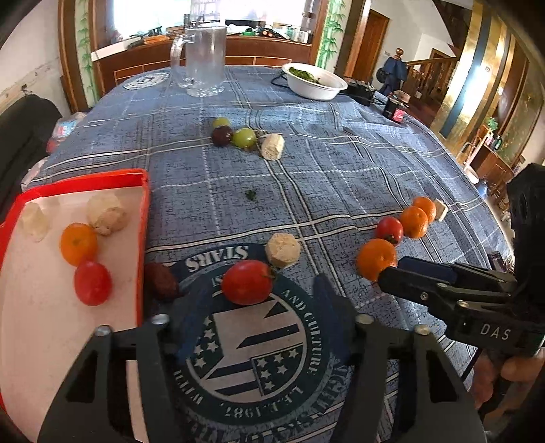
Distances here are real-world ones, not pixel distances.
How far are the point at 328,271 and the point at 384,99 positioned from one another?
0.63 meters

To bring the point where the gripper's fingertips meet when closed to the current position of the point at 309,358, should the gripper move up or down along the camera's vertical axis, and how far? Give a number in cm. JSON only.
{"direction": "down", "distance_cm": 5.9}

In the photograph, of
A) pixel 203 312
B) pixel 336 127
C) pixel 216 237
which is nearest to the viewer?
pixel 203 312

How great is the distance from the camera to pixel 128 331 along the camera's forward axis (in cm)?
6.6

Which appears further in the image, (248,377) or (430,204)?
(430,204)

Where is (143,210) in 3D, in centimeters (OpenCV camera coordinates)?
(-9.0, -1.0, 14.2)

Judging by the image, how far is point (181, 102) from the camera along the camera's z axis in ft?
1.07

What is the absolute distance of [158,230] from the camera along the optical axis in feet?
0.54

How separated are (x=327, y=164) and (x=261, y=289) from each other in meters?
0.19

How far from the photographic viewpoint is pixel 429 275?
0.13 metres

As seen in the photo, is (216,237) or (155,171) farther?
(155,171)

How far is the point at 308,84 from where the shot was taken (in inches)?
13.73

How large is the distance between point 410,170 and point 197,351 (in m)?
0.37

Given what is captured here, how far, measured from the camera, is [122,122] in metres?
0.27

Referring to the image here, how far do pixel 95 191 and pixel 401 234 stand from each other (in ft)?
1.02

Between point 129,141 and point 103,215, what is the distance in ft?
0.47

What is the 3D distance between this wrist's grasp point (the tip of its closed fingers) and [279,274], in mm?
31

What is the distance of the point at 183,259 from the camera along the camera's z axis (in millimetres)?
154

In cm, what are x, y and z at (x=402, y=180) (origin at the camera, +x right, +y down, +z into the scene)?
(21.3, -6.6, 26.2)

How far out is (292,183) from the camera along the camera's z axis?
0.717ft

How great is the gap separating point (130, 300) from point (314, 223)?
0.553 feet

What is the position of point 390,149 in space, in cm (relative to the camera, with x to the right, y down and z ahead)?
(23.1, -13.4, 31.0)

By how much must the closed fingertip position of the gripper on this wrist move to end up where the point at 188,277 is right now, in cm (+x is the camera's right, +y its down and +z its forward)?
(-5.5, 0.5, 1.5)

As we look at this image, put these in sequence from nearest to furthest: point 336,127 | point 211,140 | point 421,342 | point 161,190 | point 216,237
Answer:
point 421,342
point 216,237
point 161,190
point 211,140
point 336,127

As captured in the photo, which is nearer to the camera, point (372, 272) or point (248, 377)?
point (248, 377)

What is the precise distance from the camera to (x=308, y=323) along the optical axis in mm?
137

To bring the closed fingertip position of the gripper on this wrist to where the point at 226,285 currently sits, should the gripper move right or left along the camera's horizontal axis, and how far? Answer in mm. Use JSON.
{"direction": "left", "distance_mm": 23}
